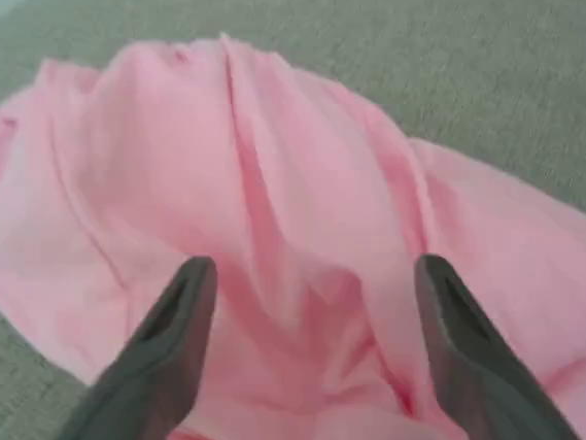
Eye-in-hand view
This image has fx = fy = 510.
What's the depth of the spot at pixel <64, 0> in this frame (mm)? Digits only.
351
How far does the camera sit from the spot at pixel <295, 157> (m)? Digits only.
0.144
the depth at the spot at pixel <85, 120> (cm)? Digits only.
14.8
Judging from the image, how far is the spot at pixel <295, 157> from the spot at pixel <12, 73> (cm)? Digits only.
23.7
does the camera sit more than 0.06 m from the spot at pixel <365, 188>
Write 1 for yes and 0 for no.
1
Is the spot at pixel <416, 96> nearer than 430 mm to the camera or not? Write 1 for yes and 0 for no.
1
